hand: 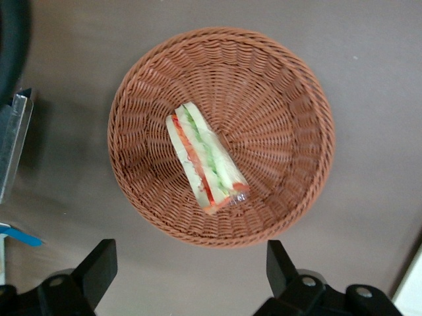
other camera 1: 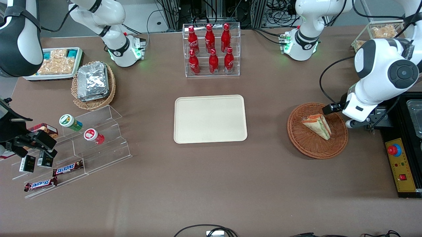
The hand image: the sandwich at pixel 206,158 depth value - 296 mm
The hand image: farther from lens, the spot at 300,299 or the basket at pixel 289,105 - the basket at pixel 289,105
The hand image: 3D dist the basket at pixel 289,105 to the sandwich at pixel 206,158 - 141 mm
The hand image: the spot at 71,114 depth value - 394 mm
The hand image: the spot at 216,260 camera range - 445 mm
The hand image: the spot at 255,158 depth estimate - 369 mm
